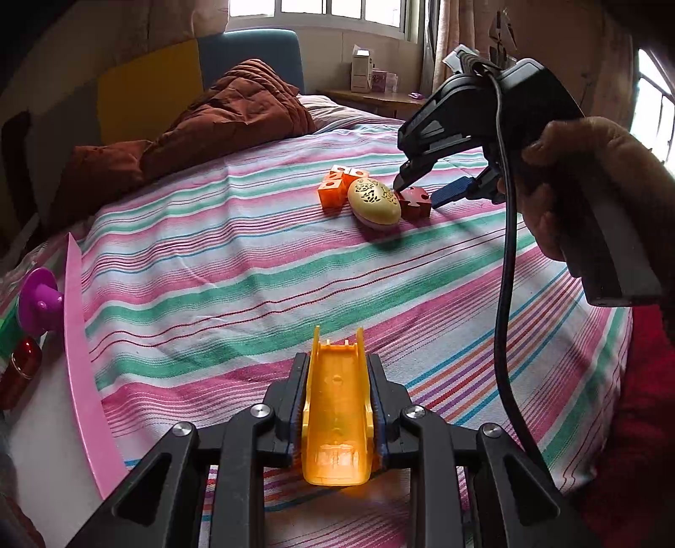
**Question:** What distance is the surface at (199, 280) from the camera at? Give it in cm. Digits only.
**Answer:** 16.2

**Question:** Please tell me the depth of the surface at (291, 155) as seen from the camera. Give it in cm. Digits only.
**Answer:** 31.9

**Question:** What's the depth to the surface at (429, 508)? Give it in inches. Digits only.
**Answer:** 1.5

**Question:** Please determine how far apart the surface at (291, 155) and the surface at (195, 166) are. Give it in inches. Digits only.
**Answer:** 5.8

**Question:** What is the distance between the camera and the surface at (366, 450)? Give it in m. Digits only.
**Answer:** 0.073

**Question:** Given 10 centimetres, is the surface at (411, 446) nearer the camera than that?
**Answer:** Yes

